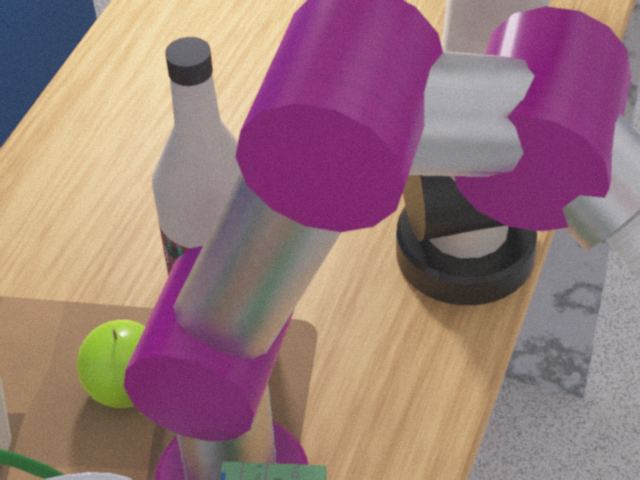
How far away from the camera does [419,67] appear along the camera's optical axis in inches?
27.06

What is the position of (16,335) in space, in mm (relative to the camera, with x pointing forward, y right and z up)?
(1134, -248, -78)

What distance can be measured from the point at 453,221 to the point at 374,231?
0.450 feet

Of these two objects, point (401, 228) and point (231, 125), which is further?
point (231, 125)

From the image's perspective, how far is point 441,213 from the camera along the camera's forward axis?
3.499ft

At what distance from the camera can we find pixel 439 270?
1.119m

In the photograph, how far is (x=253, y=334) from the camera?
0.817 m

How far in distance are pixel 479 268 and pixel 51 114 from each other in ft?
1.484

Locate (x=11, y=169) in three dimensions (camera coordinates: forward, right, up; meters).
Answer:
(1.266, -0.281, 0.064)

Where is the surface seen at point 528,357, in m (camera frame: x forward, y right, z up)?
(2.058, 0.309, -0.174)

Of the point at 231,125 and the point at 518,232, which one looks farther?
the point at 231,125

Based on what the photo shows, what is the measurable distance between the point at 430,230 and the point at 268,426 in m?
0.229

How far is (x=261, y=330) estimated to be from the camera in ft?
2.677

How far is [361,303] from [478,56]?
44.3 cm

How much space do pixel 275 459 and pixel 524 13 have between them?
1.248ft

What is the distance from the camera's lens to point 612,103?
748 mm

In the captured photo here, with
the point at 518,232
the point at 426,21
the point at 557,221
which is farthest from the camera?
the point at 518,232

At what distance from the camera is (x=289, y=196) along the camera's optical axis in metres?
0.692

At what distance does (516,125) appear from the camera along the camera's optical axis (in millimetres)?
720

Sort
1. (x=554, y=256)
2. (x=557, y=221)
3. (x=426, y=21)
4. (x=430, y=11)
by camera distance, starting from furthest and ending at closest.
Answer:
(x=554, y=256) → (x=430, y=11) → (x=557, y=221) → (x=426, y=21)

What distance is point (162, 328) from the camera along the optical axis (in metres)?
0.846

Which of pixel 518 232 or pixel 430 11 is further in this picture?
pixel 430 11

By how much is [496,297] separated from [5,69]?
0.815 metres
